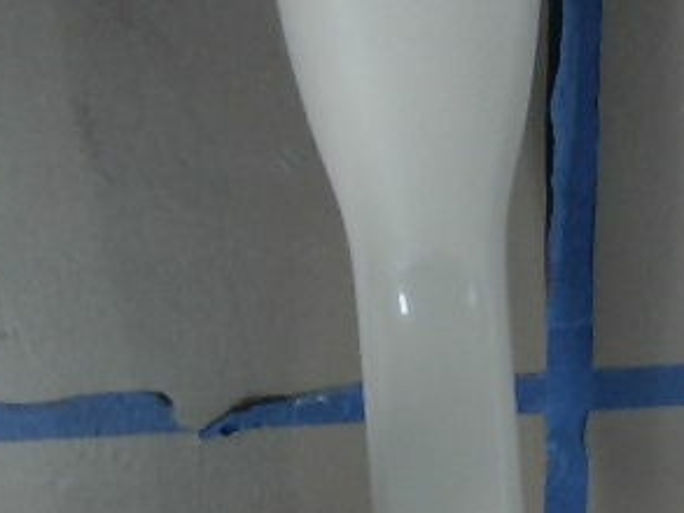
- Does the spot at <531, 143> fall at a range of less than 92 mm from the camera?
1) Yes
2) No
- 2
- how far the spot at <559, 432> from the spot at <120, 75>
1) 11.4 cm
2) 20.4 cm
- 1
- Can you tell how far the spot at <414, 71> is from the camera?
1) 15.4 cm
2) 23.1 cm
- 1
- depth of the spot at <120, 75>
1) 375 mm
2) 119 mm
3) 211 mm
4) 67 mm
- 3
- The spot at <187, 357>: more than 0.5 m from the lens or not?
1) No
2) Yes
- 1
